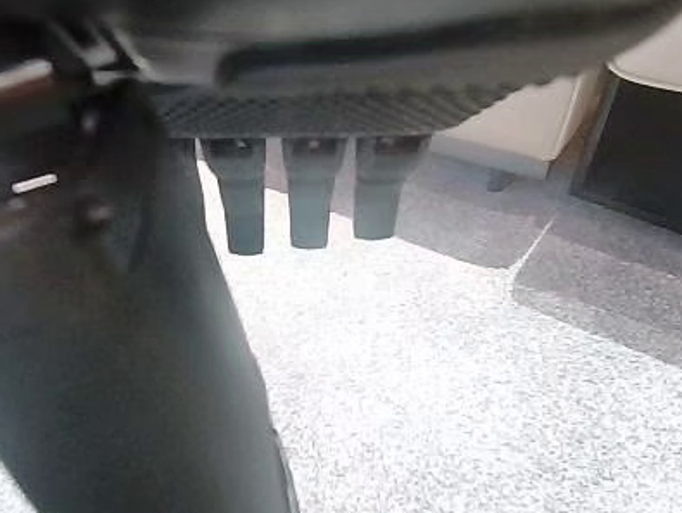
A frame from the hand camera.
Along the depth axis, the surface at (465,320) lies beyond the surface at (61,506) by 53.1cm.
The nearer to the camera, of the surface at (254,453) and the surface at (82,278), is the surface at (82,278).
The camera sees the surface at (681,487) at a depth of 45.3cm.
Out of the surface at (627,166) and the surface at (596,379), the one further from the camera is the surface at (627,166).
The surface at (627,166) lies at a distance from the surface at (61,506) of about 72.6cm.
